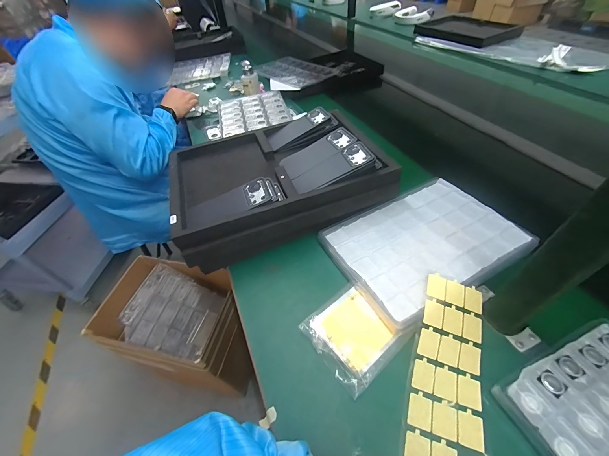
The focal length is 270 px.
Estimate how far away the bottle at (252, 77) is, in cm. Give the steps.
Edges: (245, 59), (253, 95)
True size ≈ 13.5 cm
Size in pixels = √((253 - 245)² + (95 - 59)²) = 37 px
Depth = focal length · true size / size in pixels = 270 · 13.5 / 37 = 98.5 cm
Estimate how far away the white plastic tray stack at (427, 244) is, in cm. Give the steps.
Edges: (319, 234), (537, 244)
True size ≈ 40.2 cm
Size in pixels = √((537 - 319)² + (244 - 234)²) = 218 px
Depth = focal length · true size / size in pixels = 270 · 40.2 / 218 = 49.8 cm
